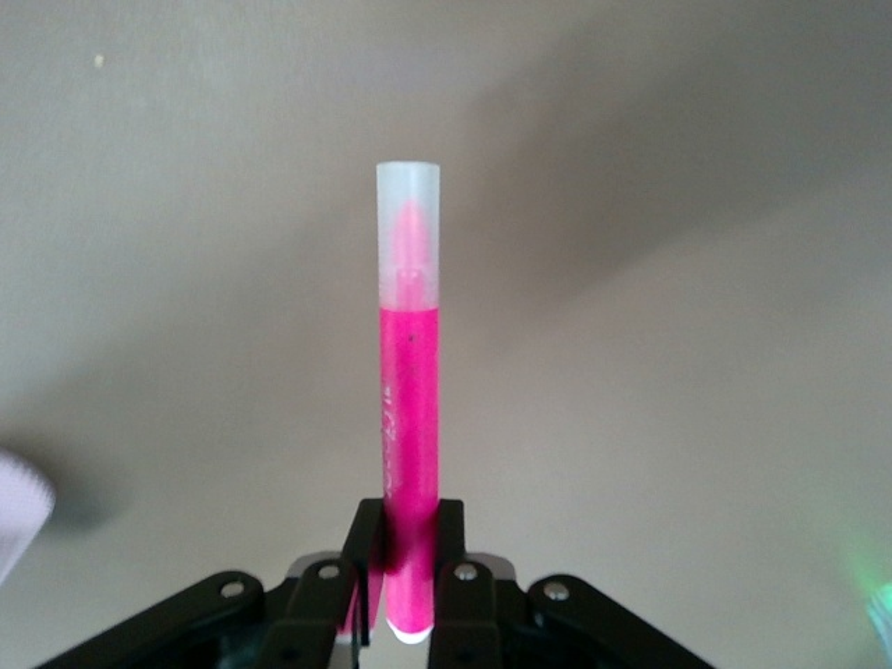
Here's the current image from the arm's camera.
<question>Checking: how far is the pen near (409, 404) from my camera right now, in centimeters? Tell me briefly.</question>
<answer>From the lens, the pen near (409, 404) is about 13.2 cm away.</answer>
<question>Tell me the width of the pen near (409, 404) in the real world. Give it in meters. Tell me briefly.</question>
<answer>The width across the pen near (409, 404) works out to 0.014 m.</answer>
